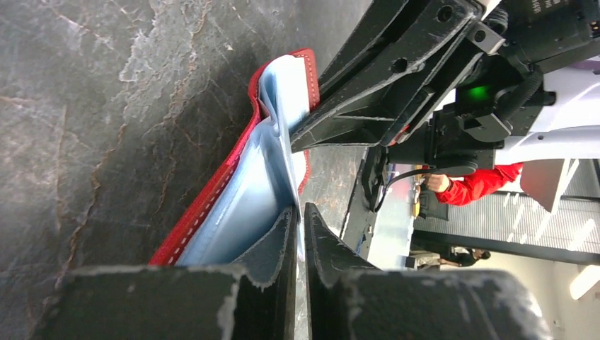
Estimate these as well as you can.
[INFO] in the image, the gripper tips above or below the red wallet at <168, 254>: Above.
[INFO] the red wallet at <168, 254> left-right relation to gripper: Left.
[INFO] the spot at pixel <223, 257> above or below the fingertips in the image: Below.
